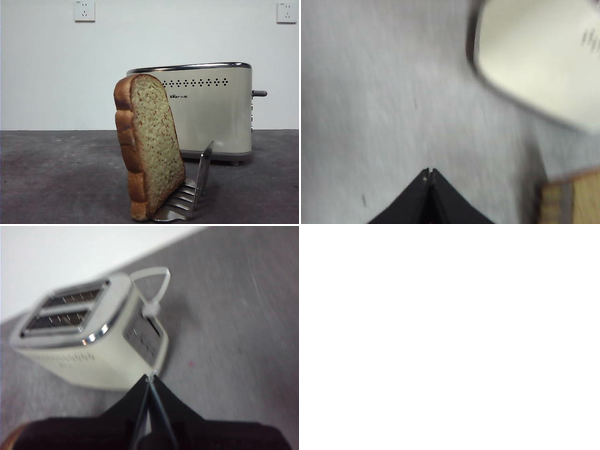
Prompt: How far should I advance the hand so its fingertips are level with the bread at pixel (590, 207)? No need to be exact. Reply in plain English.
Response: 16 cm forward.

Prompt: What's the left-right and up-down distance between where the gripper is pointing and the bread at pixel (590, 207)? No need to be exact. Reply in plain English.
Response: That's 17 cm right and 13 cm down.

